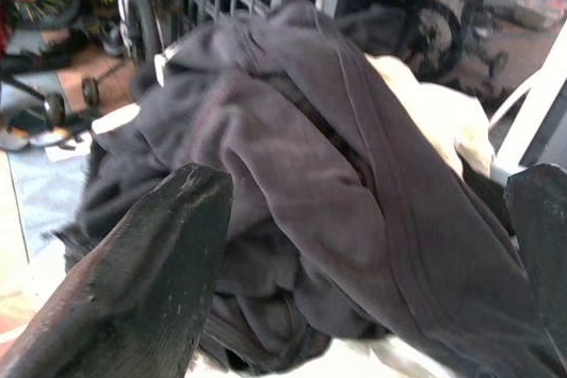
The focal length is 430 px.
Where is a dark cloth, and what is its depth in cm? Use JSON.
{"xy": [360, 240], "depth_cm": 20.8}
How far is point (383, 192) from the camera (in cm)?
21.7
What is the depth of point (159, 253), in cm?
6.5
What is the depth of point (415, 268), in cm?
21.7
